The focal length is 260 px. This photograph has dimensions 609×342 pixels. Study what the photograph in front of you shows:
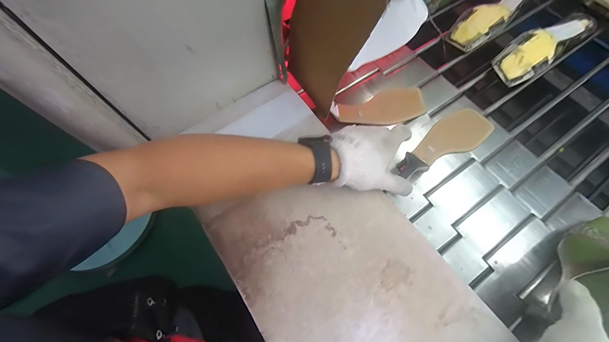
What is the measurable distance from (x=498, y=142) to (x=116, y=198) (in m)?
0.596

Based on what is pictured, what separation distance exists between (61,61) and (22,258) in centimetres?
19.4

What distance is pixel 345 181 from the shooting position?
1.138ft

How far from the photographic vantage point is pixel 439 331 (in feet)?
1.070

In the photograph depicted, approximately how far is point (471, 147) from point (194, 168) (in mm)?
474

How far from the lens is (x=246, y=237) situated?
0.370 m

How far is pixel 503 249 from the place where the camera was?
418mm

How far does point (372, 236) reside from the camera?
1.213 ft

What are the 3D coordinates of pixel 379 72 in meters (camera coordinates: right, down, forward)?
(0.159, -0.211, 0.558)

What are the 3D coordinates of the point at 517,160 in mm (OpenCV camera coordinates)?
(387, -19, 475)

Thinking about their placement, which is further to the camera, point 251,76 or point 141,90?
point 251,76

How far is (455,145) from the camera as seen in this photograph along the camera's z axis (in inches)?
18.98

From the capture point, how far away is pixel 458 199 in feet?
1.482

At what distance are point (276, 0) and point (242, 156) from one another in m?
0.217

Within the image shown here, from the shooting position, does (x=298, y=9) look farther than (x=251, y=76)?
No

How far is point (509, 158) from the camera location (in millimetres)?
477

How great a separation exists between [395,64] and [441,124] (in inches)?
6.71

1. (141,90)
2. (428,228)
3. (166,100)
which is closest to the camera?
(141,90)

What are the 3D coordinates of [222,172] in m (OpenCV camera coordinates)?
(-0.095, 0.002, 0.301)

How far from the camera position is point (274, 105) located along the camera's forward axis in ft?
1.487

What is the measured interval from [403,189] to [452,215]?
0.125 metres

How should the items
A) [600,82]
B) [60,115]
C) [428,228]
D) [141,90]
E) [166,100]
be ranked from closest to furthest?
1. [60,115]
2. [141,90]
3. [166,100]
4. [428,228]
5. [600,82]

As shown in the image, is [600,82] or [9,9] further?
[600,82]
